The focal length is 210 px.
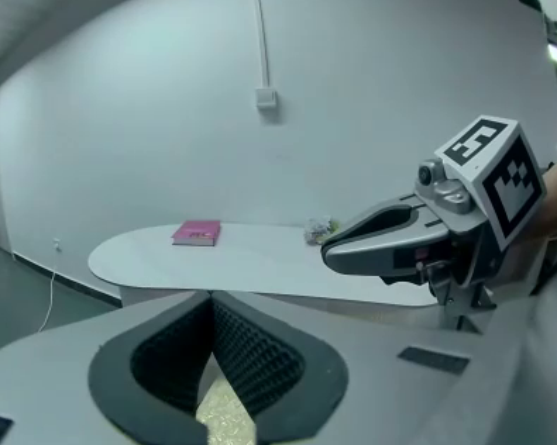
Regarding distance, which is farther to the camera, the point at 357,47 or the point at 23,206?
the point at 23,206

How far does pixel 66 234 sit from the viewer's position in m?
1.067

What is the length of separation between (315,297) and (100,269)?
1.885ft

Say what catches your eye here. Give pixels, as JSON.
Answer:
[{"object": "cushion", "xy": [224, 435]}]

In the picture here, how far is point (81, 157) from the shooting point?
0.871 meters

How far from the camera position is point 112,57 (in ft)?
2.189

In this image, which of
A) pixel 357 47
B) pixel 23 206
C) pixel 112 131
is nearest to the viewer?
pixel 357 47

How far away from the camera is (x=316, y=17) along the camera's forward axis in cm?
61.8

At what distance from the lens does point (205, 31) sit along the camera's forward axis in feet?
2.106

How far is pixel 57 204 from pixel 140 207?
2.819 feet

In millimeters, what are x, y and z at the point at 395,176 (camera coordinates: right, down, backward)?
(457, -160, -811)

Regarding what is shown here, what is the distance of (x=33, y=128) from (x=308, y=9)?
2.024 meters

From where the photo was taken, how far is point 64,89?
722 mm

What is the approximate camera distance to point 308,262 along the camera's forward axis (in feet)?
2.058

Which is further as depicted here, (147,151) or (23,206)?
(23,206)

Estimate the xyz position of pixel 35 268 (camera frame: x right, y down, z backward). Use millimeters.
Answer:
(-2232, 587, -1207)

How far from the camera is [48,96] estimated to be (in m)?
0.734

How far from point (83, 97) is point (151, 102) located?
547 millimetres
